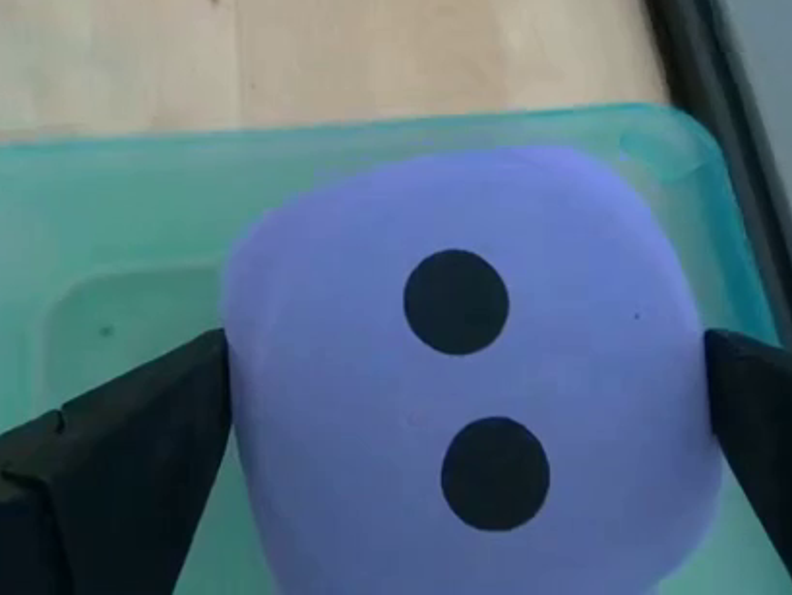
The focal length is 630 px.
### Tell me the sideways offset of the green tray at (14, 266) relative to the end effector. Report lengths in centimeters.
12.4 centimeters to the left or so.

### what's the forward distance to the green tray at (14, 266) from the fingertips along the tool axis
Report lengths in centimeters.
7.0 centimeters or so.

